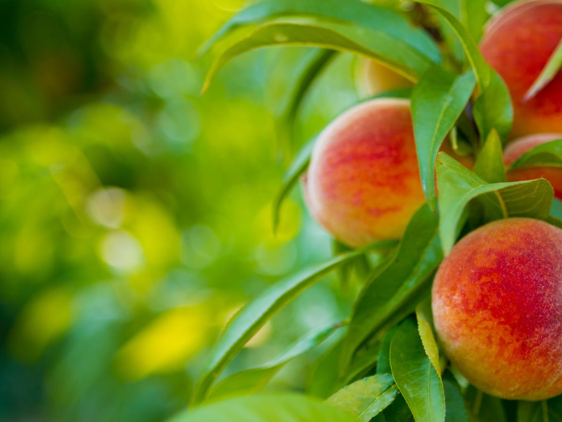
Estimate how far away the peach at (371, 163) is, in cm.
124.5
